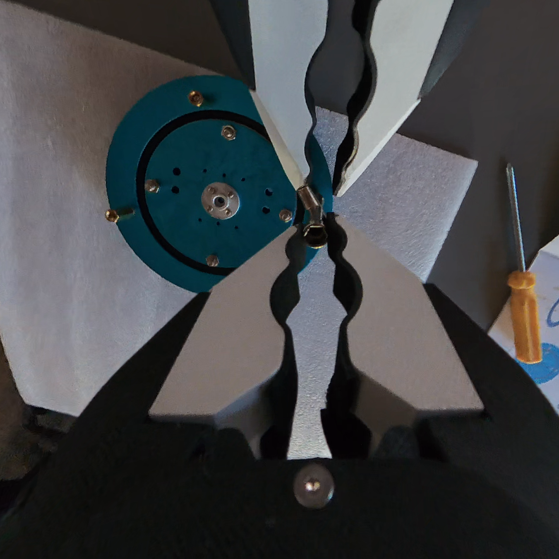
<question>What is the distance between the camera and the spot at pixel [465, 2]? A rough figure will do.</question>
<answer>0.09 m</answer>
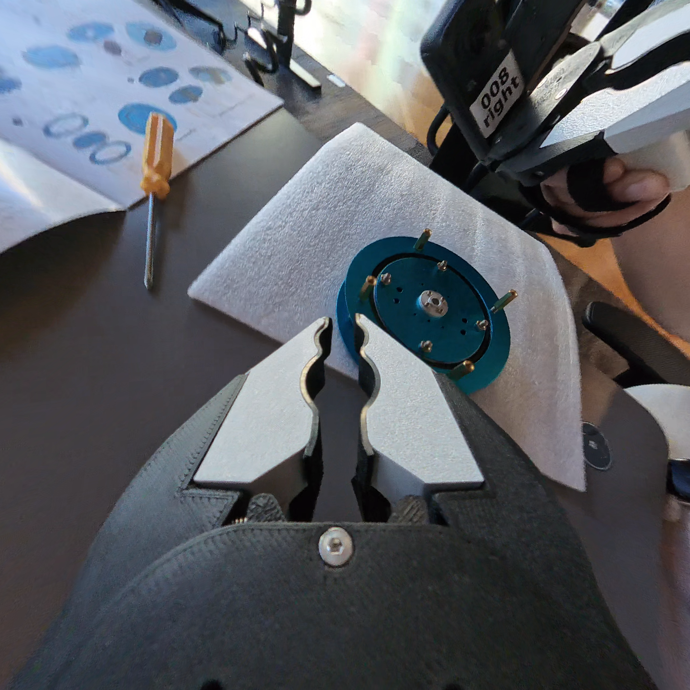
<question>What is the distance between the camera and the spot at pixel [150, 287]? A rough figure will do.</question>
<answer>0.17 m</answer>
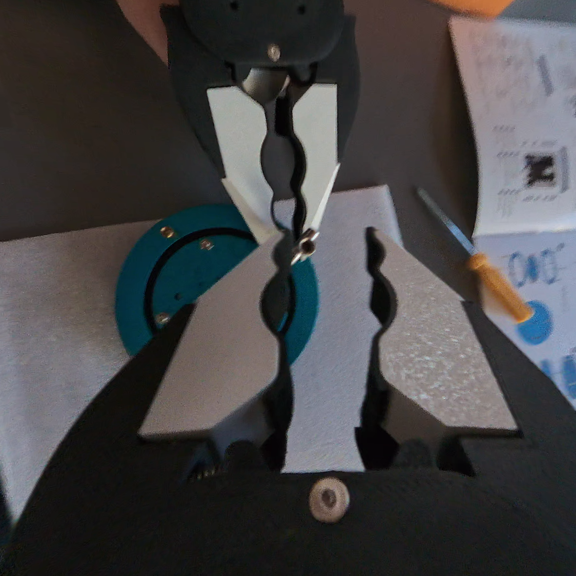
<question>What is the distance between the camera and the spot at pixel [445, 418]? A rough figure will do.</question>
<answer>0.06 m</answer>
